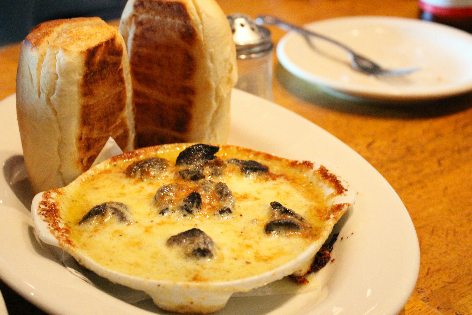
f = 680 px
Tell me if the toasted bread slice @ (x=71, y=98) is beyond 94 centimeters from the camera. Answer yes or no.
no
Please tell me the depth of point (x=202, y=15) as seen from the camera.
Close to 41.7 centimeters.
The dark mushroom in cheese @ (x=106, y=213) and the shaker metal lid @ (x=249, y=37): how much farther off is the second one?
I'd say 18.7 centimeters.
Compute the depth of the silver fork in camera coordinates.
Roughly 61.3 centimeters from the viewpoint.
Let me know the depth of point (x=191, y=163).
About 39.5 centimeters.
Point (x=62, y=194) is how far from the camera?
Point (x=62, y=194) sits about 37.0 centimeters away.
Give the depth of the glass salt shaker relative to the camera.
Approximately 54.0 centimeters.
